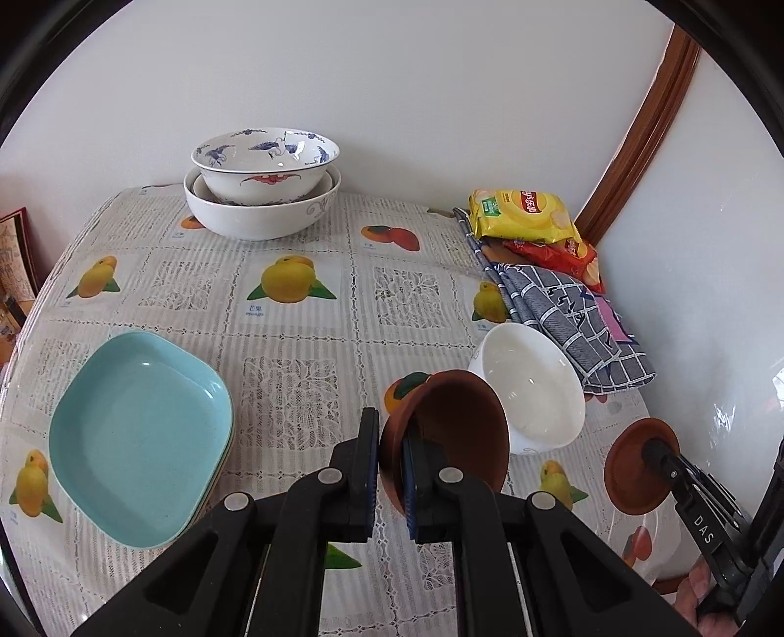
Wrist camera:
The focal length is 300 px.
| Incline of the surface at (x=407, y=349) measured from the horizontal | 0 degrees |
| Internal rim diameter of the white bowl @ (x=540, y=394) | 4 inches |
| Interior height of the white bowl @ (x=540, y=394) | 2 inches |
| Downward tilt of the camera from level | 46 degrees |
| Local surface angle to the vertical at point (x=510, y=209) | 64 degrees |
